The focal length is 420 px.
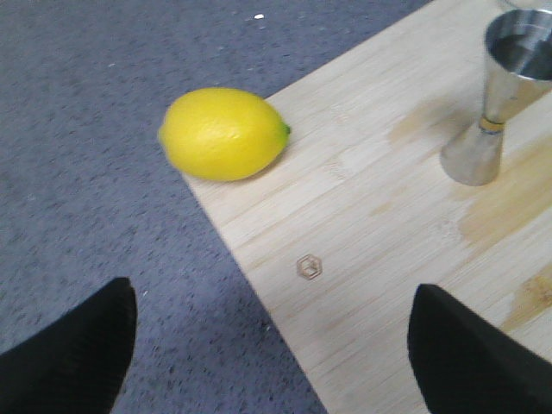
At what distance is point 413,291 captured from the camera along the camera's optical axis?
27.2 centimetres

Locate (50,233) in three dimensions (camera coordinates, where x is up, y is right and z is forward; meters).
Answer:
(-0.034, -0.176, 0.334)

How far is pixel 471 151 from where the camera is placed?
28.1cm

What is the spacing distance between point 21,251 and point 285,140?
221 mm

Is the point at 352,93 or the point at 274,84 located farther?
the point at 274,84

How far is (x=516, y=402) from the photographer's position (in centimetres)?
7.2

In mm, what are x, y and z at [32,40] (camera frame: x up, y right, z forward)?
(150, -244, 429)

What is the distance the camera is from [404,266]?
0.28 metres

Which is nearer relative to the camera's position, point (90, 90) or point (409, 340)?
point (409, 340)

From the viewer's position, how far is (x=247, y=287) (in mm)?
301

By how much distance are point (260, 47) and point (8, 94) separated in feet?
0.79

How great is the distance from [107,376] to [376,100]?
0.29m

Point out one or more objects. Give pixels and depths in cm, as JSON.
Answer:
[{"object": "jigger", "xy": [501, 95], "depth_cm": 22.6}]

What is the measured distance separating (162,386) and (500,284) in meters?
0.23

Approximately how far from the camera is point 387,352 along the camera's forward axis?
10.16 inches

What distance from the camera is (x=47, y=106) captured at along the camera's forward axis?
39.1 cm

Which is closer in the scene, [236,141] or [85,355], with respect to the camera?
[85,355]

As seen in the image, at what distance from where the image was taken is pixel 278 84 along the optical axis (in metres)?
0.38
